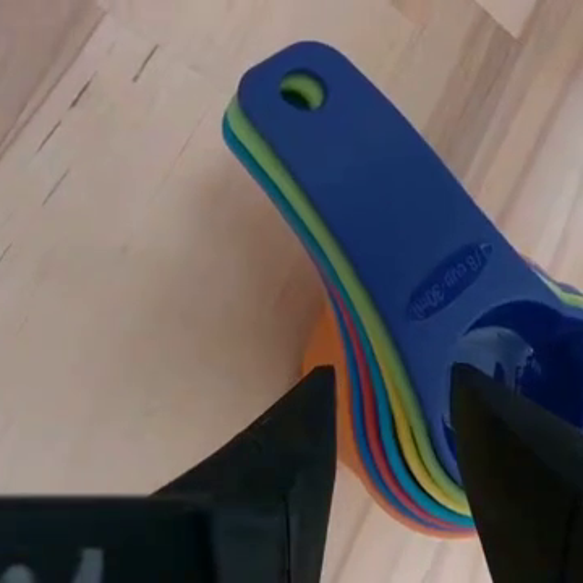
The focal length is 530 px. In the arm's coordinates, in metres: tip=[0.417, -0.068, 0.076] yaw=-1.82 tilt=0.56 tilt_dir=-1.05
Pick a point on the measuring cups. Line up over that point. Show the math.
Measuring cups: at (400, 277)
Where the gripper would land: (359, 372)
Error right in the image ≈ 0.007 m
Error up in the image ≈ 0.022 m
Image right, in the arm's axes = (cos(yaw), sin(yaw)) = (cos(-1.82), sin(-1.82)) = (-0.247, -0.969)
Image up, in the arm's axes = (-sin(yaw), cos(yaw)) = (0.969, -0.247)
Move = error right · image right + error up · image up = 0.007 · (-0.247, -0.969) + 0.022 · (0.969, -0.247) = (0.020, -0.012) m
Goal = tip + move = (0.417, -0.068) + (0.020, -0.012) = (0.437, -0.080) m
Distance to move = √(0.020² + (-0.012)²) = 0.023 m
Lined up to begin with (within 0.02 m)? 0.023 ≥ 0.02, so no
